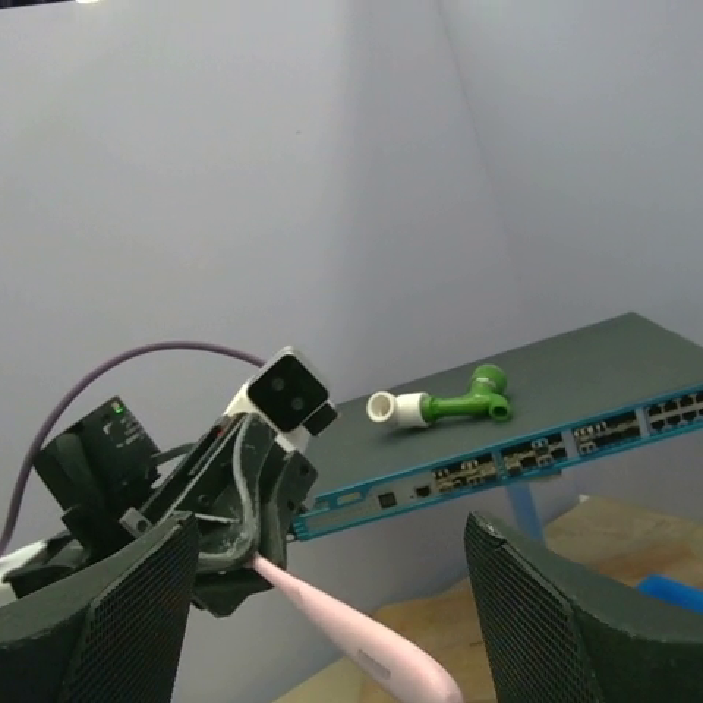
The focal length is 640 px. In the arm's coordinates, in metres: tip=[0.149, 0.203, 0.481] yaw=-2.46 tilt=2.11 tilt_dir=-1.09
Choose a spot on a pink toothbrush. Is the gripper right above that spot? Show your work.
Pink toothbrush: at (388, 658)
Going straight down, the gripper lands at: (395, 687)
Error right in the picture ≈ 0.000 m
Error up in the picture ≈ 0.010 m
Picture right, in the arm's axes = (cos(yaw), sin(yaw)) = (cos(-2.46), sin(-2.46)) = (-0.777, -0.630)
Picture up, in the arm's axes = (-sin(yaw), cos(yaw)) = (0.630, -0.777)
Move = error right × picture right + error up × picture up = 0.000 × (-0.777, -0.630) + 0.010 × (0.630, -0.777) = (0.006, -0.008) m
Target = tip + move = (0.149, 0.203) + (0.006, -0.008) = (0.155, 0.195) m
Distance to move = √(0.006² + (-0.008)²) = 0.010 m
Lined up (within 0.02 m)? 0.010 < 0.02, so yes
